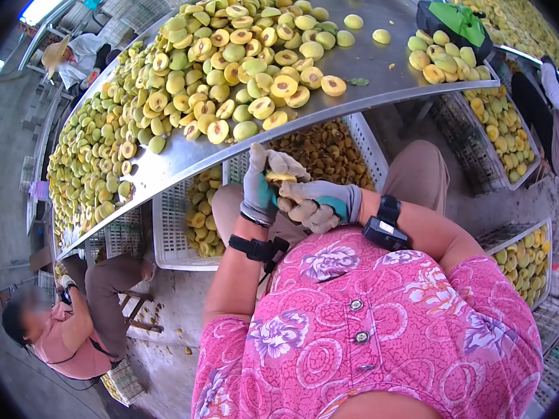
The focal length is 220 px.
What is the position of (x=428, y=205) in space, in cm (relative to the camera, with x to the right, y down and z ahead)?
(32.8, -1.1, 39.0)

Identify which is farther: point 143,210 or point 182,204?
point 143,210

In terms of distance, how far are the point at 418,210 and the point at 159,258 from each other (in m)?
0.837

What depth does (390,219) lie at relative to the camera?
1.015ft

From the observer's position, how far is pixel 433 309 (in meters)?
0.149

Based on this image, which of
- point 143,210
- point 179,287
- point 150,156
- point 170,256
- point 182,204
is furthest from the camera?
point 143,210

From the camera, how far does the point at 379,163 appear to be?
568 mm

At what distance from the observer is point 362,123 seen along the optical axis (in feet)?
1.864

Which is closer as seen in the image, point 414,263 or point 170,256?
point 414,263

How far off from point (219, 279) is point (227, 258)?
4.1 cm

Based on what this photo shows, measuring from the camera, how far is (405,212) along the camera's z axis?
0.303m

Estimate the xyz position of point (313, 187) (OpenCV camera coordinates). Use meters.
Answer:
(0.053, -0.035, 0.338)

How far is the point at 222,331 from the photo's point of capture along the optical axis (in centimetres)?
27.1

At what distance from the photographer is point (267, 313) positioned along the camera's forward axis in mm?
244

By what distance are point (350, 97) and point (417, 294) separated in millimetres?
469

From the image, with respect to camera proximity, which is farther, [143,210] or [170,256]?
[143,210]

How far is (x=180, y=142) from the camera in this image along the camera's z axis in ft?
1.923

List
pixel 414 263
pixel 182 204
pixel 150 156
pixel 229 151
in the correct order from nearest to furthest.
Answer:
pixel 414 263 < pixel 229 151 < pixel 150 156 < pixel 182 204

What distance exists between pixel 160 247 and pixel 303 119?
0.700m

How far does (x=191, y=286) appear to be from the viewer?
0.990 m

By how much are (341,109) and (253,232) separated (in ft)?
0.996

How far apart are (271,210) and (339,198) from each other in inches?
4.92

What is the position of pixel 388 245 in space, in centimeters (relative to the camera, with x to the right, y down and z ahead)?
(16.4, 5.3, 29.0)
